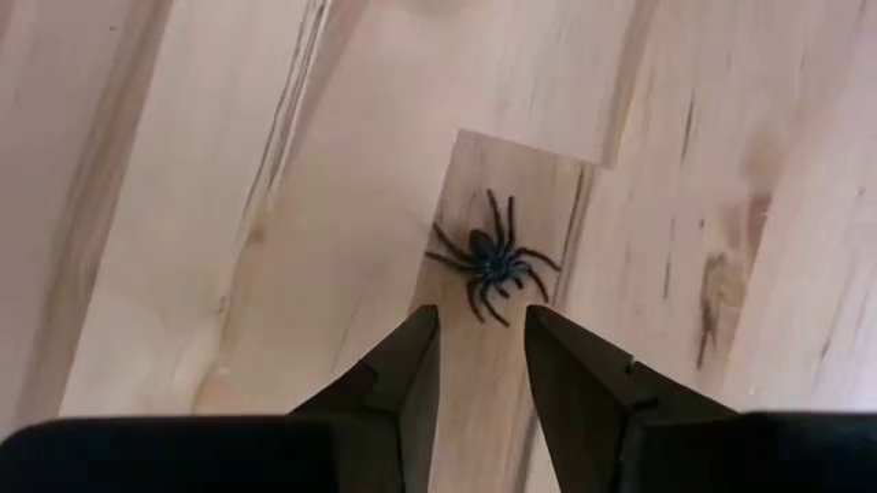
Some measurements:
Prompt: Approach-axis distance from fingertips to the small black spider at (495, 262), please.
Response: approximately 1.5 centimetres

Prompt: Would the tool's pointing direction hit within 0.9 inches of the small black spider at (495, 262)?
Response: yes

